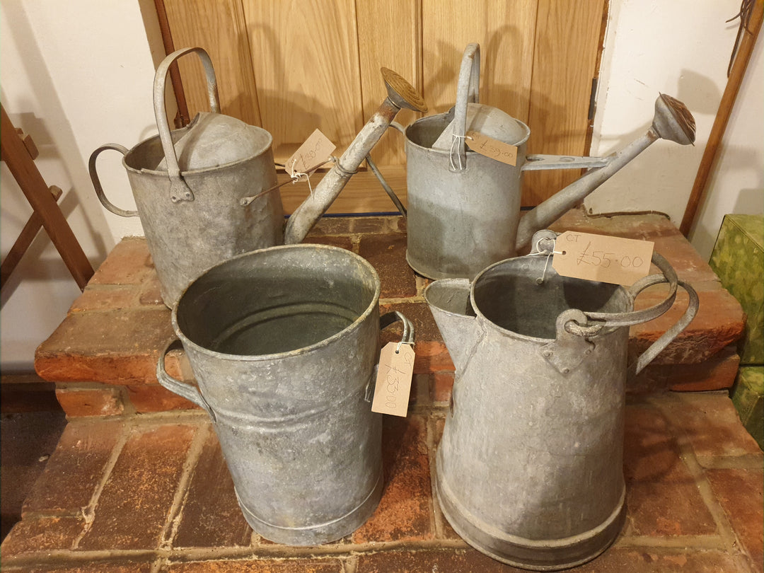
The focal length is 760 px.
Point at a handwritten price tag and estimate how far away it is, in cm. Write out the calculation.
Pixel: (602, 257)
Edges: (554, 254), (649, 262)
Span in pixels = √((649 - 554)² + (262 - 254)²) = 95 px
Real span ≈ 12.3 cm
Distance from the camera = focal length · real span / span in pixels = 760 · 12.3 / 95 = 98.4 cm
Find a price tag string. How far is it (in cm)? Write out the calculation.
Pixel: (547, 256)
Edges: (541, 284), (546, 239)
Span in pixels = √((546 - 541)² + (284 - 239)²) = 45 px
Real span ≈ 6.2 cm
Distance from the camera = focal length · real span / span in pixels = 760 · 6.2 / 45 = 104.7 cm
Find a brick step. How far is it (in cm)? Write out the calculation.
Pixel: (142, 322)
Edges: (40, 349), (736, 300)
Span in pixels = √((736 - 40)² + (349 - 300)²) = 698 px
Real span ≈ 128.0 cm
Distance from the camera = focal length · real span / span in pixels = 760 · 128.0 / 698 = 139.4 cm
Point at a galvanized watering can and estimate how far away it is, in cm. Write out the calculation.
Pixel: (225, 182)
Edges: (119, 215), (424, 107)
Span in pixels = √((424 - 119)² + (215 - 107)²) = 324 px
Real span ≈ 53.7 cm
Distance from the camera = focal length · real span / span in pixels = 760 · 53.7 / 324 = 126.0 cm
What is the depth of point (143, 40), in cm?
141.4
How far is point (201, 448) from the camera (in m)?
1.347
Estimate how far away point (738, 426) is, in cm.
133.6
